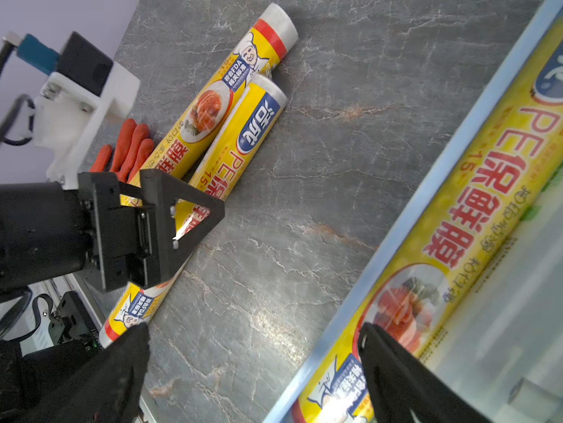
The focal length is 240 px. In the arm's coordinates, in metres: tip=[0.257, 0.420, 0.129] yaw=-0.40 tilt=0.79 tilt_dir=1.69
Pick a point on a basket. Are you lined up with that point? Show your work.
Basket: at (511, 310)
Where the gripper would land if lowered vertically: (314, 300)
Gap right in the picture ~ 0.104 m
Gap up in the picture ~ 0.009 m, ignoring height (the point only appears below the landing spot because of the viewpoint)
Picture right, in the arm's axes = (cos(yaw), sin(yaw)) = (cos(-0.40), sin(-0.40)) = (0.921, -0.389)
Picture up, in the arm's axes = (-sin(yaw), cos(yaw)) = (0.389, 0.921)
Move = gap right * picture right + gap up * picture up = 0.104 * (0.921, -0.389) + 0.009 * (0.389, 0.921) = (0.099, -0.032) m
Goal = tip + move = (0.257, 0.420) + (0.099, -0.032) = (0.356, 0.388) m
Distance to move = sqrt(0.099**2 + (-0.032)**2) = 0.104 m
Lined up (within 0.02 m)? 0.104 >= 0.02, so no
